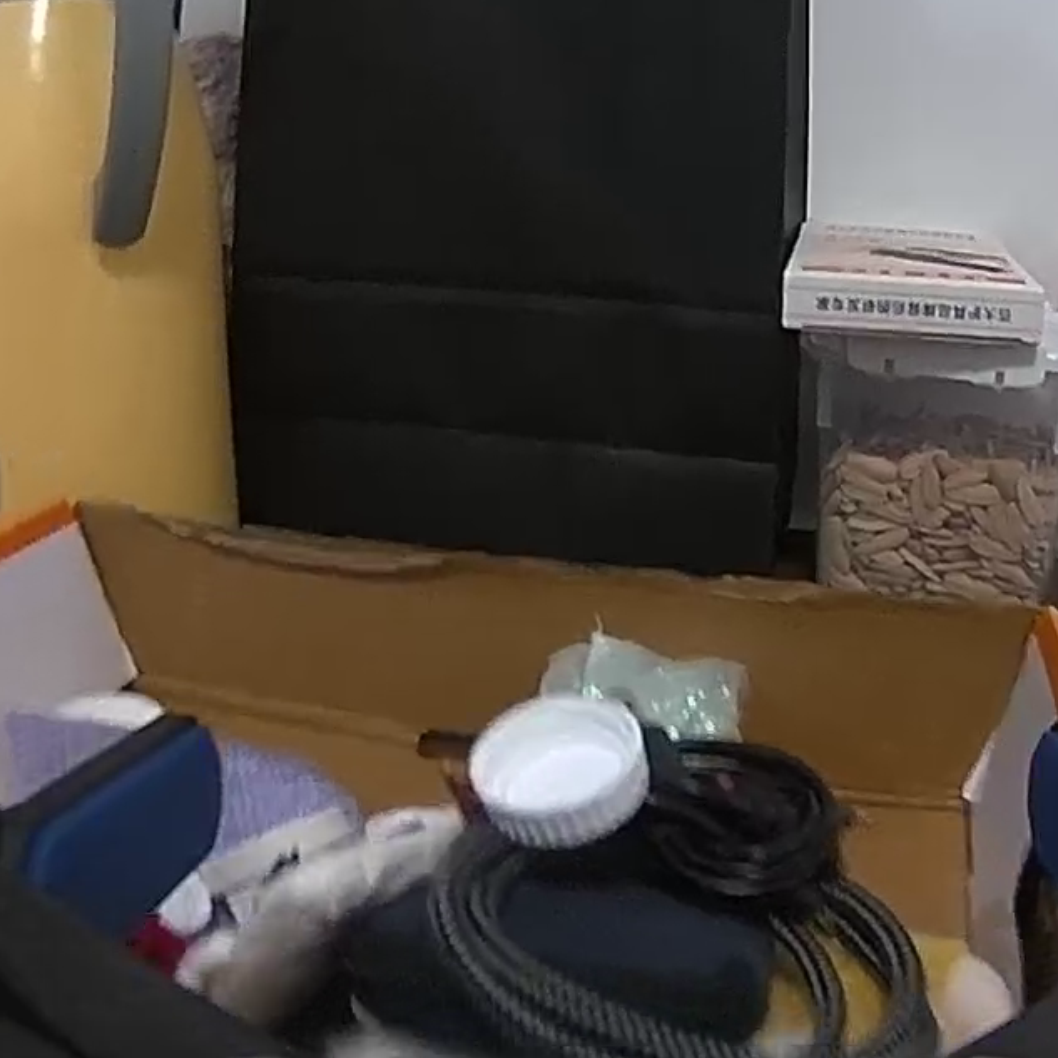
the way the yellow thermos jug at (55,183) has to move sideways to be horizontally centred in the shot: right.
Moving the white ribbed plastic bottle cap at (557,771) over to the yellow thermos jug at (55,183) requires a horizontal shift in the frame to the left.
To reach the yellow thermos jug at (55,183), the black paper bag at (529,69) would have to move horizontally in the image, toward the left.
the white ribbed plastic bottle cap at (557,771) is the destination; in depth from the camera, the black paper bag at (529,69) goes closer
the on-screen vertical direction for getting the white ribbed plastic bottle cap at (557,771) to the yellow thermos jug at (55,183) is up
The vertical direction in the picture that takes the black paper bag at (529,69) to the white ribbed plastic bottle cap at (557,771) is down.
